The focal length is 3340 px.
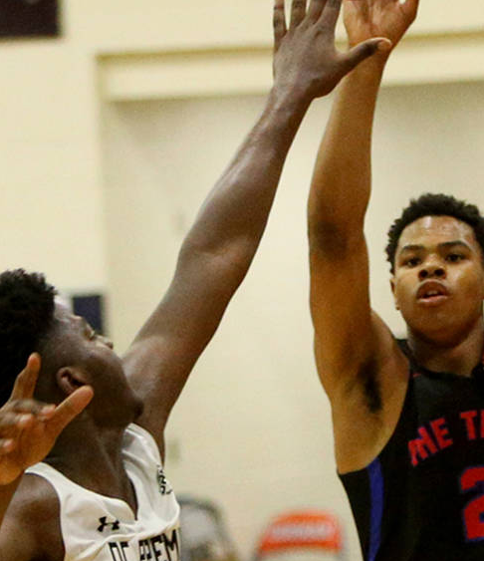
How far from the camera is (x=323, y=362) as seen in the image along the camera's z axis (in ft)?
26.5

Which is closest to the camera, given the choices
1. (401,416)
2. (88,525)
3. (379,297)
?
(88,525)

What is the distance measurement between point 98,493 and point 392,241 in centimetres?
260

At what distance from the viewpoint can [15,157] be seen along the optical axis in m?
21.8

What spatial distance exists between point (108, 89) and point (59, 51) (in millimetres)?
437

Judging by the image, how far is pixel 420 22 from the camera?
68.9ft

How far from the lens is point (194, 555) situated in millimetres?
20630

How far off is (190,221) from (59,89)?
142 cm

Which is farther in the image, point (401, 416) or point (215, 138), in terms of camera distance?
point (215, 138)

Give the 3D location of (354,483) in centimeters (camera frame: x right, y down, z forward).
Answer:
(27, 49, 799)

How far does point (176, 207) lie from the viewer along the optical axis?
74.2ft

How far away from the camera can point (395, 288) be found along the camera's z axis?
27.2 ft

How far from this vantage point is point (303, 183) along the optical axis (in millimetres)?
22851

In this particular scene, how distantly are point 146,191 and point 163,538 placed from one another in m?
16.1

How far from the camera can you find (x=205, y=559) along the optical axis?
20770 mm

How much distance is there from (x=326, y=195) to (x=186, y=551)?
41.1 feet

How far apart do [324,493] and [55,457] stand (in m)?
16.2

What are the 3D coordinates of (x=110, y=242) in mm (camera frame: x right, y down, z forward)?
(-875, -251, 22136)

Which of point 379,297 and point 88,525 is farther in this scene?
point 379,297

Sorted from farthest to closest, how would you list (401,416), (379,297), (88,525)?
(379,297)
(401,416)
(88,525)

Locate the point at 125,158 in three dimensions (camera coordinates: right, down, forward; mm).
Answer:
(-777, -814, 22348)

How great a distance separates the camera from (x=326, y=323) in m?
8.01

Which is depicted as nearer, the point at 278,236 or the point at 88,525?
the point at 88,525
